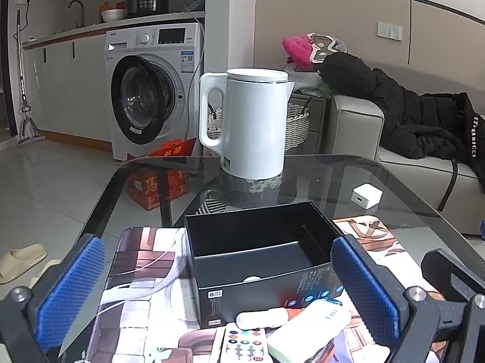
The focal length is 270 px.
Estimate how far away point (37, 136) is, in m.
2.047
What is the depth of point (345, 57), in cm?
109.1
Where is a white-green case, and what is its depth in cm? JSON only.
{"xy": [308, 333], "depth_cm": 20.1}
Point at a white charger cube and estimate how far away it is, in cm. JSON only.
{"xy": [367, 195], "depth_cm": 46.5}
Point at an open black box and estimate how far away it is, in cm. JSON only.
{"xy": [255, 252], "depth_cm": 35.6}
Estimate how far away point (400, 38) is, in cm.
129.4
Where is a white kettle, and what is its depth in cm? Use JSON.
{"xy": [251, 120], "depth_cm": 53.8}
